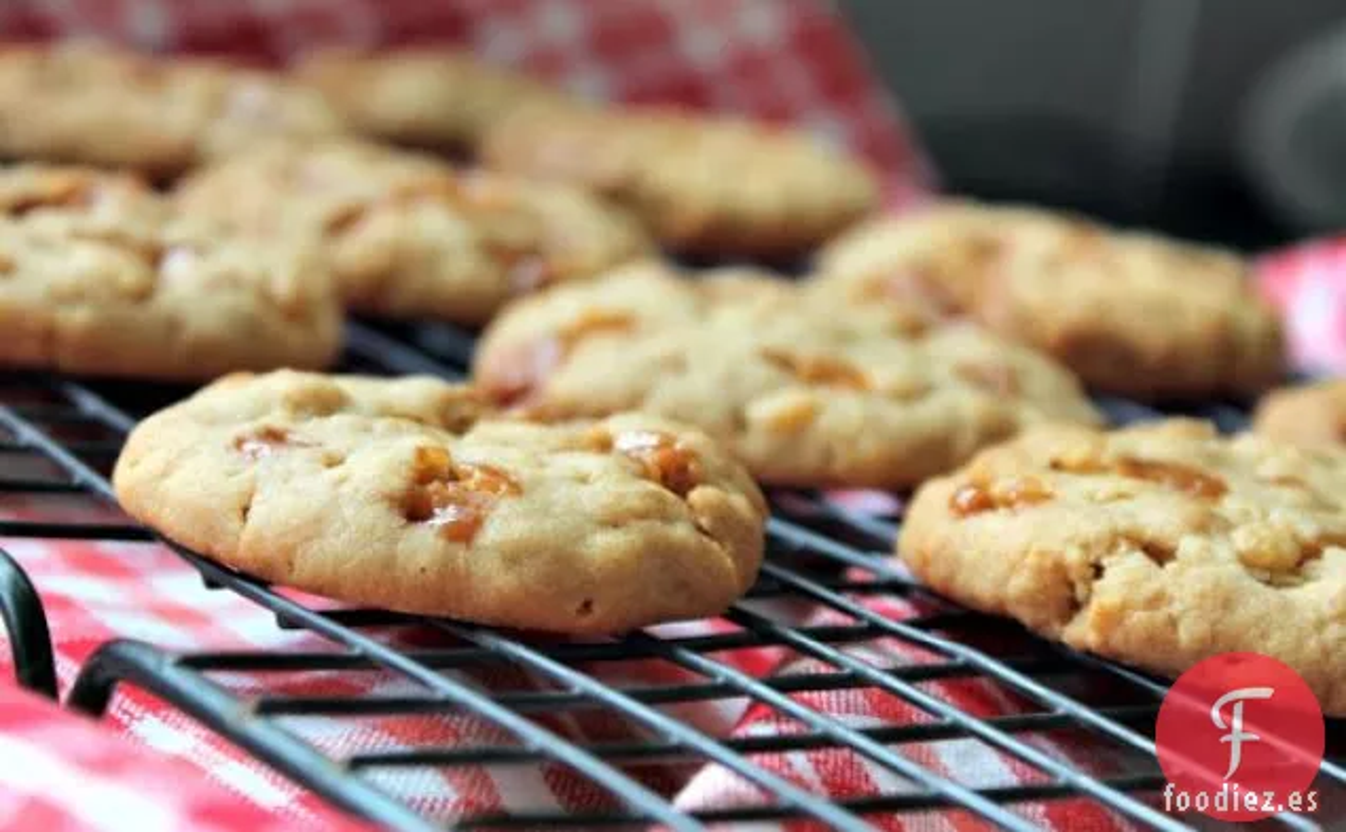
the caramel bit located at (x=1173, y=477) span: 0.5 inches.
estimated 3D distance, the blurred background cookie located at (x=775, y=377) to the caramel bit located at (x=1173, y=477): 2.3 inches.
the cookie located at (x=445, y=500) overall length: 2.7 inches.
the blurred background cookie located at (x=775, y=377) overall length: 3.2 inches.
